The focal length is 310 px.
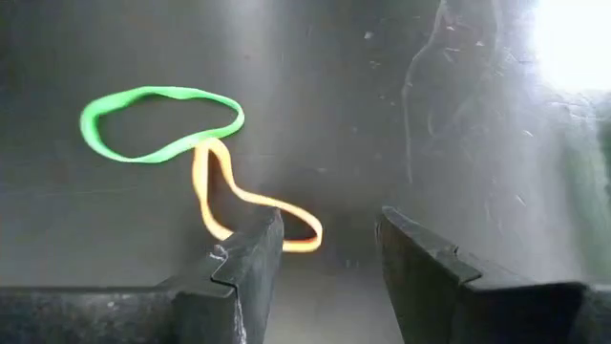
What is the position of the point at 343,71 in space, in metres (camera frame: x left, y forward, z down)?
(-0.021, 0.168, -0.054)

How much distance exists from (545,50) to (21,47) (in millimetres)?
288

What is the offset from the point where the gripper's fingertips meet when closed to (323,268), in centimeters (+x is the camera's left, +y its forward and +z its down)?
(0.1, 4.5, 3.0)

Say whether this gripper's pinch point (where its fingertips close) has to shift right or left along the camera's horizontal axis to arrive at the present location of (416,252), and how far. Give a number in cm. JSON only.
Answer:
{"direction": "right", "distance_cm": 1.7}

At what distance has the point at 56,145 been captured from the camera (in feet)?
0.51

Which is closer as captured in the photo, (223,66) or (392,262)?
(392,262)

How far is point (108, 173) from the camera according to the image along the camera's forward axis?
0.508 feet

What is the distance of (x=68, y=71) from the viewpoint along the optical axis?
0.16 m

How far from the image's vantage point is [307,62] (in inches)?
6.61

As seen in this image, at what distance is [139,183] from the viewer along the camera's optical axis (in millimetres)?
155

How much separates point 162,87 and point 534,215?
206 mm

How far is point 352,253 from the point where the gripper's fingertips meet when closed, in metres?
0.05

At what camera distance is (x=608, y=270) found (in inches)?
6.35

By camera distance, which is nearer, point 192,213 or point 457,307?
point 457,307

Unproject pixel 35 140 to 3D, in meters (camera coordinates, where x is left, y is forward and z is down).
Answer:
(0.136, 0.155, -0.015)

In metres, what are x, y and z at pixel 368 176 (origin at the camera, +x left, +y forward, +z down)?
(-0.034, 0.161, 0.003)

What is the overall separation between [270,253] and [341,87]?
0.11 metres

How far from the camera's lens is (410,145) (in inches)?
6.49

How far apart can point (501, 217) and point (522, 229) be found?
1.3cm

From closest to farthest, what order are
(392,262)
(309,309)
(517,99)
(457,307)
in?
(457,307) → (392,262) → (309,309) → (517,99)

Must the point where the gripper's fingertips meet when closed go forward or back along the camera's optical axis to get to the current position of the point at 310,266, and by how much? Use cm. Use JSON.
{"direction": "forward", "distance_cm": 4.5}

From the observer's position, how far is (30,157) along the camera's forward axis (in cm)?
15.4

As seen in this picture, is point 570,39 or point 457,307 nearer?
point 457,307

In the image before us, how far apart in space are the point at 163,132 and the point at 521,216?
0.19 m

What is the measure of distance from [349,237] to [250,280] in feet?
0.33

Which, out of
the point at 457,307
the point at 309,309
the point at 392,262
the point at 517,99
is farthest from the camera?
the point at 517,99

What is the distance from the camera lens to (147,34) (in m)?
0.17
